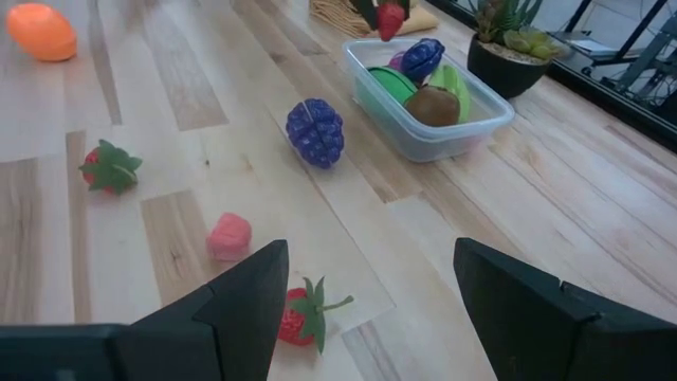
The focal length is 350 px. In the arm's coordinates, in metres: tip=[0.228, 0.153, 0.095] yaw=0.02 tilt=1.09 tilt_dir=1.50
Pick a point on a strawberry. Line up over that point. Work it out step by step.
Strawberry: at (302, 326)
Going straight down, the gripper lands at: (321, 361)
Offset right in the picture ≈ -0.015 m
Offset up in the picture ≈ 0.010 m
Picture right, in the arm's axes = (cos(yaw), sin(yaw)) = (cos(0.02), sin(0.02)) = (1.000, 0.020)
Picture up, in the arm's axes = (-sin(yaw), cos(yaw)) = (-0.020, 1.000)
Move = offset right * picture right + offset up * picture up = -0.015 * (1.000, 0.020) + 0.010 * (-0.020, 1.000) = (-0.015, 0.010) m
Goal = tip + move = (0.228, 0.153) + (-0.015, 0.010) = (0.213, 0.163) m
Distance to move = sqrt((-0.015)^2 + 0.010^2) = 0.018 m
Lined up already (within 0.02 m)? 0.018 < 0.02, so yes
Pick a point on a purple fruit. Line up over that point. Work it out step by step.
Purple fruit: at (313, 120)
Going straight down, the gripper lands at: (321, 361)
Offset right in the picture ≈ -0.019 m
Offset up in the picture ≈ 0.178 m
Picture right, in the arm's axes = (cos(yaw), sin(yaw)) = (cos(0.02), sin(0.02)) = (1.000, 0.020)
Picture up, in the arm's axes = (-sin(yaw), cos(yaw)) = (-0.020, 1.000)
Move = offset right * picture right + offset up * picture up = -0.019 * (1.000, 0.020) + 0.178 * (-0.020, 1.000) = (-0.023, 0.178) m
Goal = tip + move = (0.228, 0.153) + (-0.023, 0.178) = (0.205, 0.331) m
Distance to move = sqrt((-0.023)^2 + 0.178^2) = 0.179 m
Lined up already (within 0.02 m)? 0.179 >= 0.02, so no
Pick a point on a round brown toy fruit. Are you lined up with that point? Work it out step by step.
Round brown toy fruit: at (434, 105)
Going straight down, the gripper lands at: (321, 361)
Offset right in the picture ≈ 0.083 m
Offset up in the picture ≈ 0.197 m
Picture right, in the arm's axes = (cos(yaw), sin(yaw)) = (cos(0.02), sin(0.02)) = (1.000, 0.020)
Picture up, in the arm's axes = (-sin(yaw), cos(yaw)) = (-0.020, 1.000)
Move = offset right * picture right + offset up * picture up = 0.083 * (1.000, 0.020) + 0.197 * (-0.020, 1.000) = (0.079, 0.199) m
Goal = tip + move = (0.228, 0.153) + (0.079, 0.199) = (0.307, 0.352) m
Distance to move = sqrt(0.079^2 + 0.199^2) = 0.214 m
Lined up (within 0.02 m)? 0.214 >= 0.02, so no
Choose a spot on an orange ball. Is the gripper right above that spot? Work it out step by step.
Orange ball: at (40, 31)
Going straight down, the gripper lands at: (321, 361)
Offset right in the picture ≈ -0.295 m
Offset up in the picture ≈ 0.283 m
Picture right, in the arm's axes = (cos(yaw), sin(yaw)) = (cos(0.02), sin(0.02)) = (1.000, 0.020)
Picture up, in the arm's axes = (-sin(yaw), cos(yaw)) = (-0.020, 1.000)
Move = offset right * picture right + offset up * picture up = -0.295 * (1.000, 0.020) + 0.283 * (-0.020, 1.000) = (-0.301, 0.277) m
Goal = tip + move = (0.228, 0.153) + (-0.301, 0.277) = (-0.073, 0.430) m
Distance to move = sqrt((-0.301)^2 + 0.277^2) = 0.409 m
Lined up (within 0.02 m)? 0.409 >= 0.02, so no
